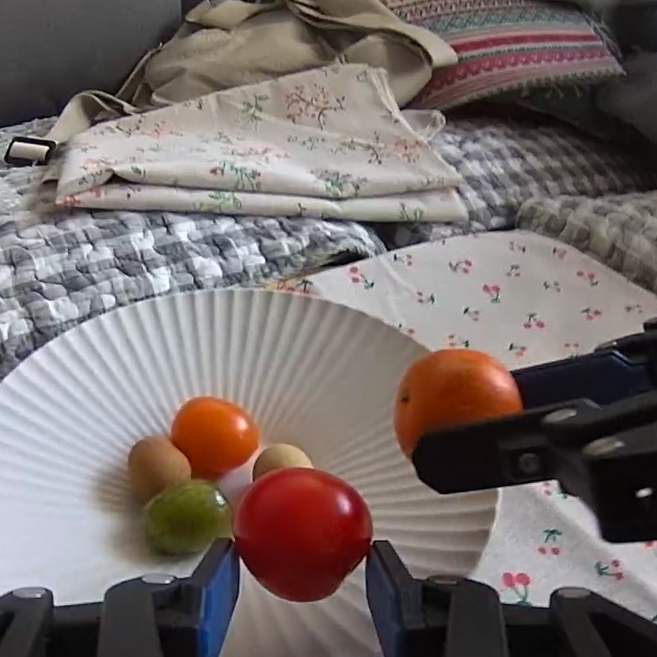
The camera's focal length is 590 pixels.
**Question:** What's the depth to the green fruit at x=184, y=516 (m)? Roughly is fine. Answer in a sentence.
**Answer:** The estimated depth of the green fruit at x=184, y=516 from the camera is 0.21 m.

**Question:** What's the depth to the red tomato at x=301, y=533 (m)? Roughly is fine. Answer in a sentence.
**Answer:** The estimated depth of the red tomato at x=301, y=533 from the camera is 0.14 m.

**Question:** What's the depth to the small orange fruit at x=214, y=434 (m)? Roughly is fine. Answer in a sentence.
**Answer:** The estimated depth of the small orange fruit at x=214, y=434 from the camera is 0.24 m.

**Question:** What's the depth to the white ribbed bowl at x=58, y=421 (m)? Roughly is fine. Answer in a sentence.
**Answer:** The estimated depth of the white ribbed bowl at x=58, y=421 from the camera is 0.24 m.

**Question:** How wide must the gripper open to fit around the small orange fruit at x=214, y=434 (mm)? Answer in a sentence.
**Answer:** Edge to edge, the small orange fruit at x=214, y=434 spans 32 mm.

